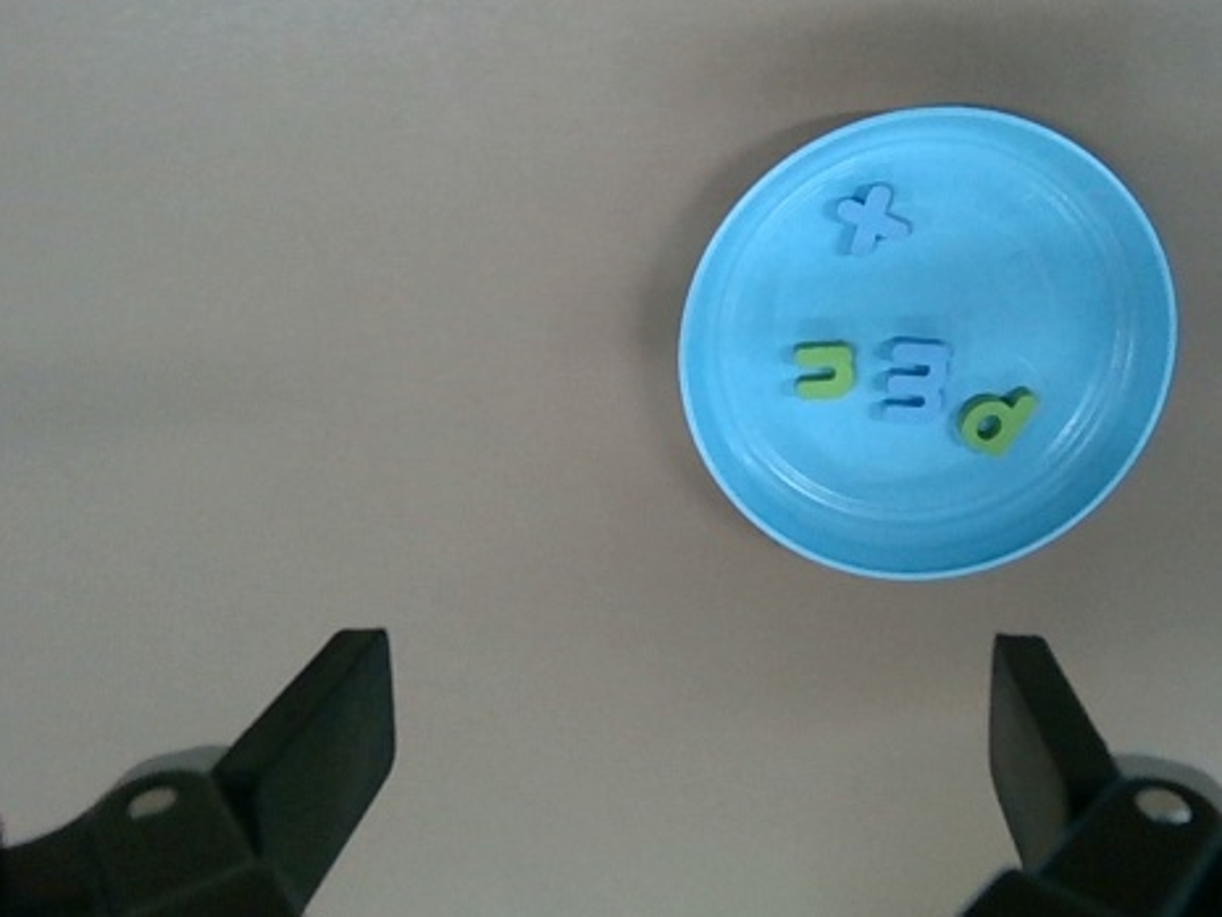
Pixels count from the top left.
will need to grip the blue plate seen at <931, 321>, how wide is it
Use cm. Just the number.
19.9
